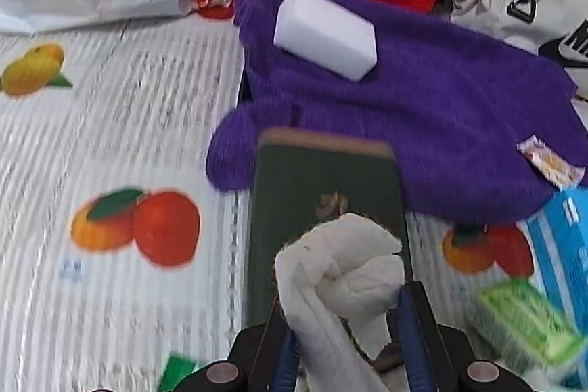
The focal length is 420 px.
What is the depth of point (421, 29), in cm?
40.1
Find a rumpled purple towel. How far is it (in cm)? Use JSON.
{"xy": [425, 110], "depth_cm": 33.5}
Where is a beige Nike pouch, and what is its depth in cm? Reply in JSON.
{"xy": [560, 22], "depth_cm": 40.3}
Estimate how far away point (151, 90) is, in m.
0.289
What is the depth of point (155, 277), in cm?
21.5
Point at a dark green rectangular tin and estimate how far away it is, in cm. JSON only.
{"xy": [327, 205], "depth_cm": 20.1}
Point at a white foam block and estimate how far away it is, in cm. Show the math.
Position in the image: (325, 42)
Endpoints: (277, 10), (377, 60)
Size in the image = √((377 − 277)² + (60 − 10)²) = 112 px
Actual size ≈ 8.9 cm
Distance = focal length × actual size ÷ size in the image = 420 × 8.9 ÷ 112 = 33.4 cm
